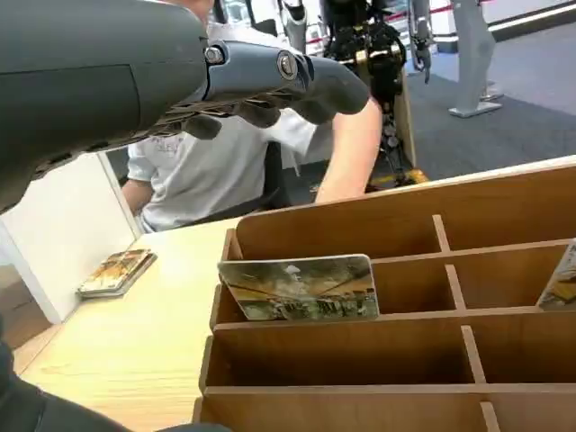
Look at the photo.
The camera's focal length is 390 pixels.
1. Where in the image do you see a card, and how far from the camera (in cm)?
(299, 288), 13.8 cm
